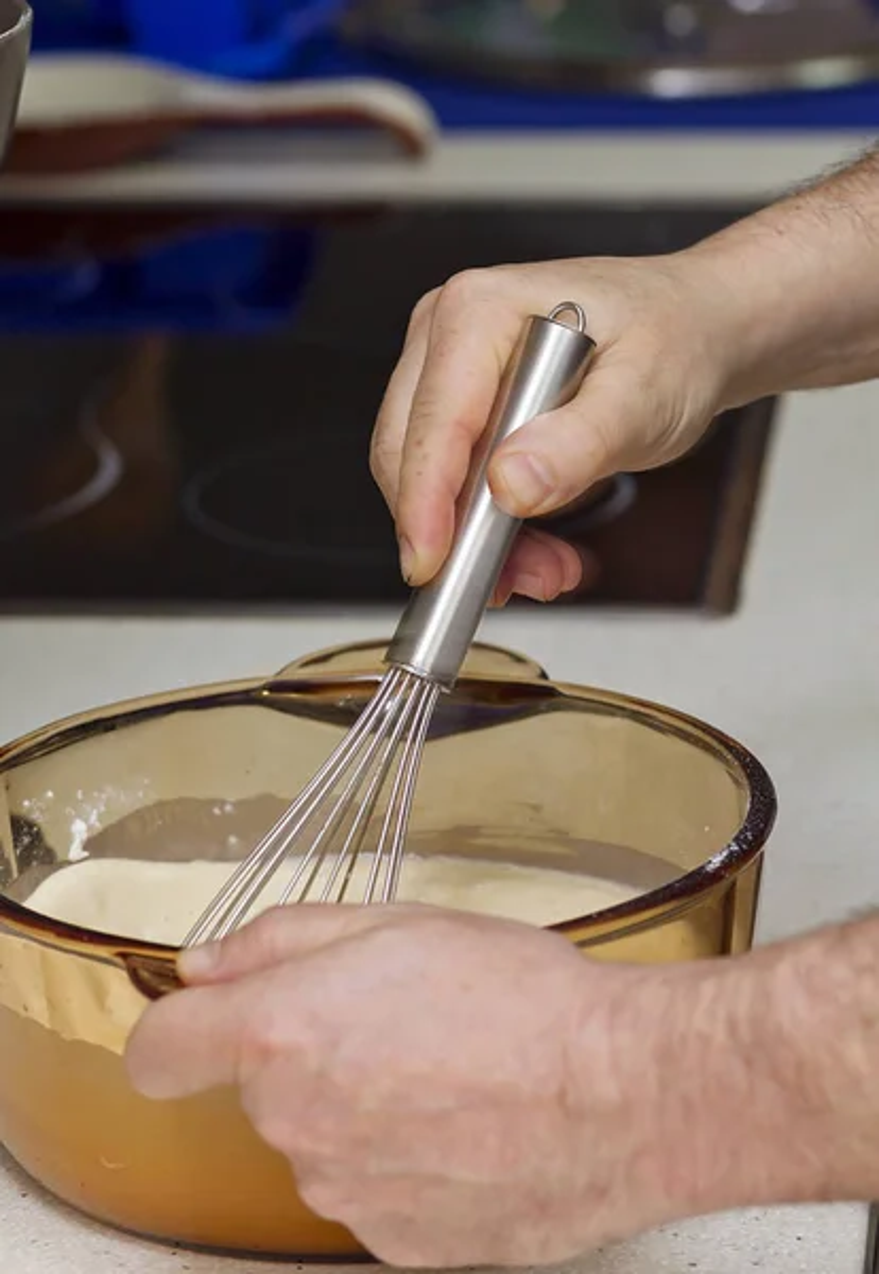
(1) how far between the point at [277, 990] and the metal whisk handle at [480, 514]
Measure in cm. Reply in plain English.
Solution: Between the point at [277, 990] and the metal whisk handle at [480, 514], the distance is 19.6 cm.
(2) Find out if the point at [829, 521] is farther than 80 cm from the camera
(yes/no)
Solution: Yes
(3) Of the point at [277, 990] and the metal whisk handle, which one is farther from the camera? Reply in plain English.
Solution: Comparing the metal whisk handle with the point at [277, 990], the object at greater depth is the metal whisk handle.
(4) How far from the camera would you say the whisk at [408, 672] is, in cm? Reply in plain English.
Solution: From where the picture was taken, the whisk at [408, 672] is about 92.8 cm away.
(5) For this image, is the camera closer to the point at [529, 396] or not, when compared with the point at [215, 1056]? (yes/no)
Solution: No
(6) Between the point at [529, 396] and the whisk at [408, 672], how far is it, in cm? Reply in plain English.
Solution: As the crow flies, the whisk at [408, 672] to the point at [529, 396] is 8.8 cm.
